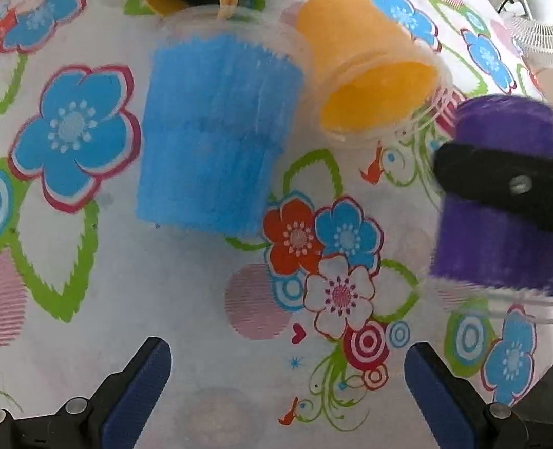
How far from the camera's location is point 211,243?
152 millimetres

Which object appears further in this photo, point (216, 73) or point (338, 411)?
point (338, 411)

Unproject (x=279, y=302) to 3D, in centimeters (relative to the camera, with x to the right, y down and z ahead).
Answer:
(0.1, 3.9, 15.4)

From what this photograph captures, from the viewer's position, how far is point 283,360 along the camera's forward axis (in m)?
0.149

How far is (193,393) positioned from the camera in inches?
5.36

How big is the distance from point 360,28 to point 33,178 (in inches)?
7.29

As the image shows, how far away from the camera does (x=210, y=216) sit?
0.106m

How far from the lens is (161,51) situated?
10.6 centimetres

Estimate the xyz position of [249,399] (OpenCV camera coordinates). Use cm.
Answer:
(-1.4, 8.8, 14.1)

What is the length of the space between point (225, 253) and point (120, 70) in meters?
0.129

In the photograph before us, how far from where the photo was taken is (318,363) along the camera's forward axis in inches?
6.01

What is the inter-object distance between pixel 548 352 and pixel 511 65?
317mm

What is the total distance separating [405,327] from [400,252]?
0.147ft

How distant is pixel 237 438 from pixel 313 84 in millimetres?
179

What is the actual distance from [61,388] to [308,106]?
195mm

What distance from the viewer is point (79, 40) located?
155 mm

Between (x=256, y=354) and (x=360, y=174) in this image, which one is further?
(x=360, y=174)

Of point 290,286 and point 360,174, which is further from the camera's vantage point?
point 360,174

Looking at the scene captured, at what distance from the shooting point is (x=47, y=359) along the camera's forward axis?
0.397 feet

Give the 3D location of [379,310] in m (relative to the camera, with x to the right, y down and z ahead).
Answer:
(0.058, 0.047, 0.166)

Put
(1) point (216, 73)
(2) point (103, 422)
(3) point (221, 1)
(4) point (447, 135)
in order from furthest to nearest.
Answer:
1. (4) point (447, 135)
2. (3) point (221, 1)
3. (1) point (216, 73)
4. (2) point (103, 422)

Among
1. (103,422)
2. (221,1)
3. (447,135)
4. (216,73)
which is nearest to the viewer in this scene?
(103,422)

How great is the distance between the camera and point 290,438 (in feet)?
0.463
